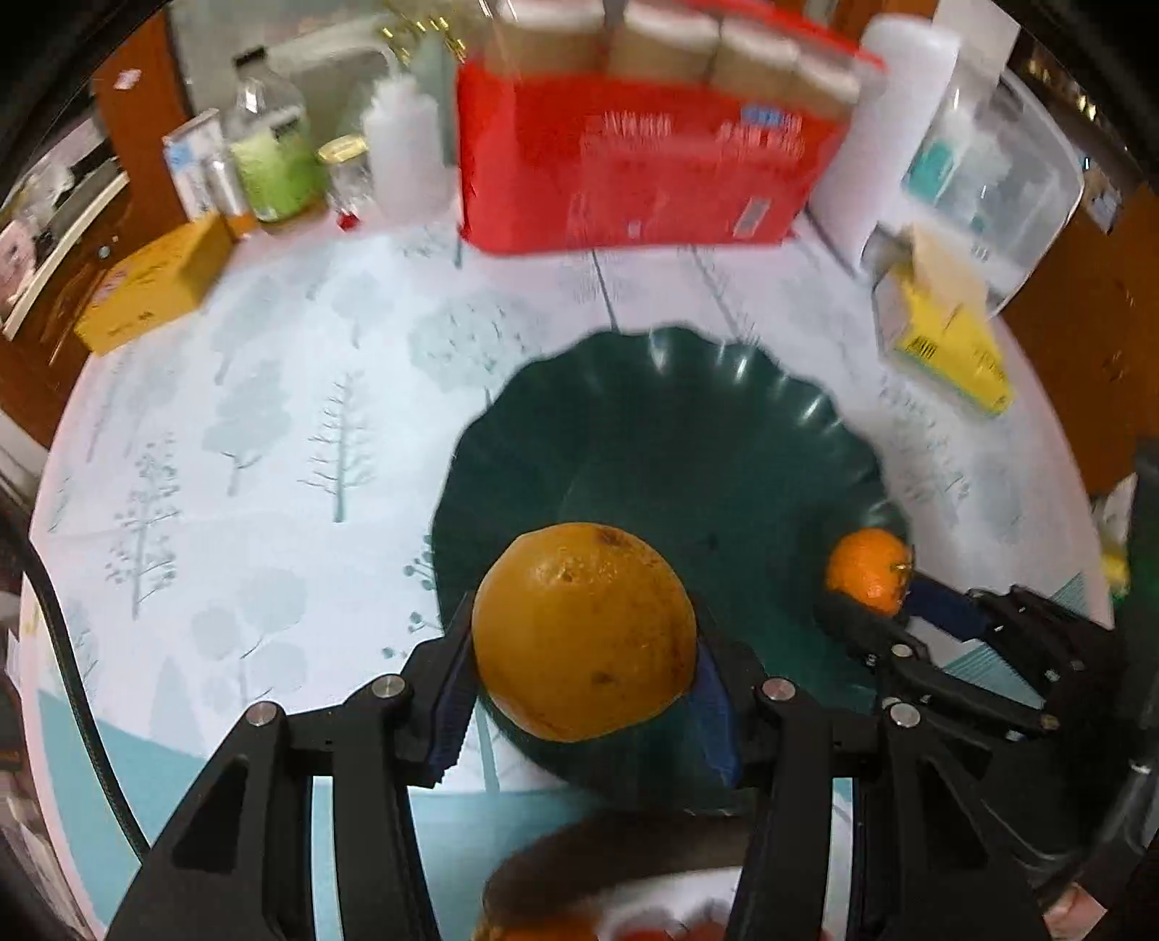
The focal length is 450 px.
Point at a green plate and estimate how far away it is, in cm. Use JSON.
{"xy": [681, 439], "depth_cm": 22.9}
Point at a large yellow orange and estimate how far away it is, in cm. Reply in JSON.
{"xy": [581, 622], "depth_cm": 8.5}
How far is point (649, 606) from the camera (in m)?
0.088
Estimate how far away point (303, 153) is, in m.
0.241
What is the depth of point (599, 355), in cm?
22.6
